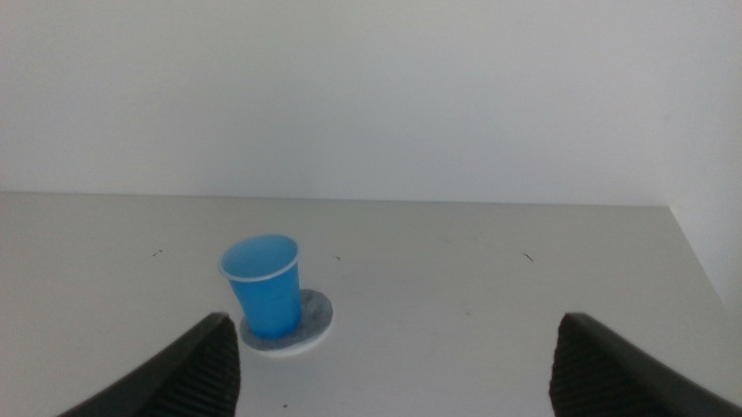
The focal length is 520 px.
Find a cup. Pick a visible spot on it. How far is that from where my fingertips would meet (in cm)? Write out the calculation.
Where the fingertips would meet: pixel (395, 352), depth: about 11.9 cm
Cup: pixel (259, 265), depth: about 48.8 cm
Forward = object depth - fingertip depth = 48.8 - 11.9 = 36.9 cm
Right of the fingertips: about -10.4 cm
Down from the fingertips: about 1.9 cm
Distance = sqrt(forward^2 + right^2 + down^2) = sqrt(36.9^2 + (-10.4)^2 + 1.9^2) = 38.4 cm
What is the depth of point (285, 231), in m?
0.65
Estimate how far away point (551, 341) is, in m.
0.45
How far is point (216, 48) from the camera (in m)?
0.62
